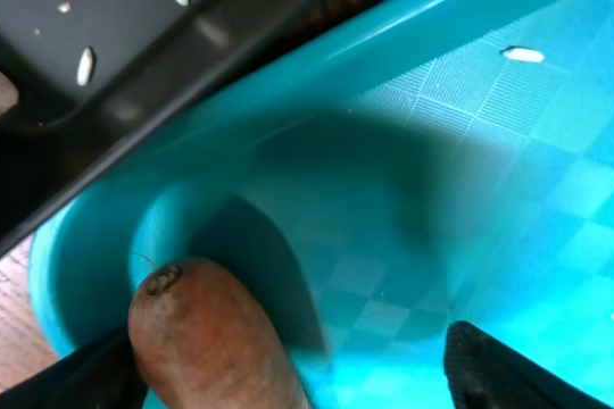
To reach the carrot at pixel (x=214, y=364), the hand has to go left.
